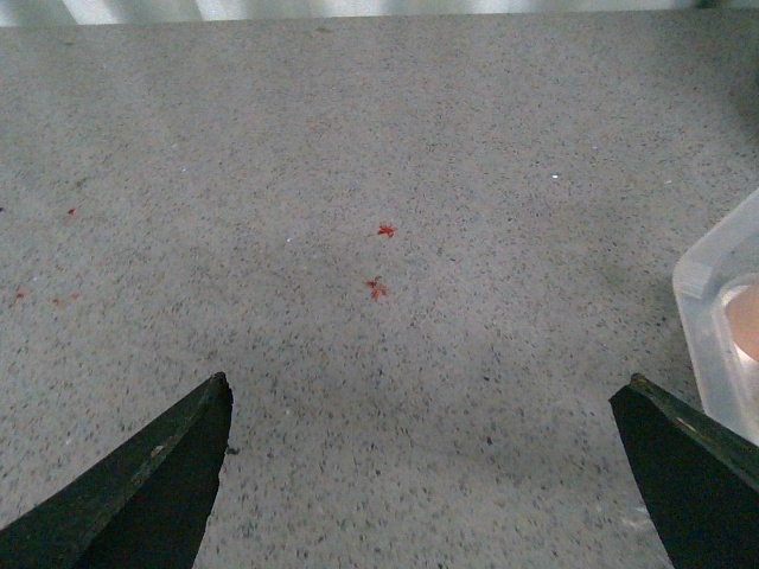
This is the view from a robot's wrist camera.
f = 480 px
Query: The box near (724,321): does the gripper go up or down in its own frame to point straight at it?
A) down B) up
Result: A
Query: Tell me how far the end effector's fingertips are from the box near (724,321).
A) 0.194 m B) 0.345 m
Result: A
